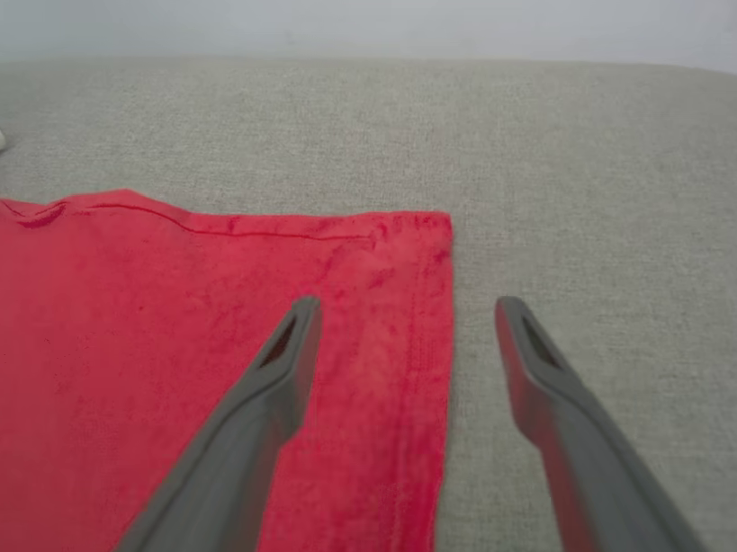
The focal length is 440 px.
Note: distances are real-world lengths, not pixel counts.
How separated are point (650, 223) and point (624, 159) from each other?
51 millimetres

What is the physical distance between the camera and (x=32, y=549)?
153mm

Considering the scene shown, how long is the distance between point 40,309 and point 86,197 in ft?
0.228

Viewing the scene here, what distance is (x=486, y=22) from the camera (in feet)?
1.487

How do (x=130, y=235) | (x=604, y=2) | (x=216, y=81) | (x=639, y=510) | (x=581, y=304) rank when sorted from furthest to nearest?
1. (x=604, y=2)
2. (x=216, y=81)
3. (x=130, y=235)
4. (x=581, y=304)
5. (x=639, y=510)

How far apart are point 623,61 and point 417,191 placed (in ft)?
1.273

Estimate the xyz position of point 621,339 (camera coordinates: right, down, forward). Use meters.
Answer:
(0.108, 0.027, 0.179)

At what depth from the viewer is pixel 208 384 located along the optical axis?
178 millimetres

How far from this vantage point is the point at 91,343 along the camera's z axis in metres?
0.195

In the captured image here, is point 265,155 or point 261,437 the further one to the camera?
point 265,155

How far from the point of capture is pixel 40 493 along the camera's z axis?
16.3 cm

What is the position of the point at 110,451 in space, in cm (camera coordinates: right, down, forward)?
(-9.6, 6.6, 16.8)

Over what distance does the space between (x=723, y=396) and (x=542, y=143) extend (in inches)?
6.50

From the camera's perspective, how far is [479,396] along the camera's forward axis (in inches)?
6.68

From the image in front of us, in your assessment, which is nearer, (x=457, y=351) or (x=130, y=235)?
(x=457, y=351)

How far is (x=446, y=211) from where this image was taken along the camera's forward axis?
0.226 meters

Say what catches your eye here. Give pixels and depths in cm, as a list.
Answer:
- hem (443, 324): 18.5 cm

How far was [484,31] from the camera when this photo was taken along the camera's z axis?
45.9cm
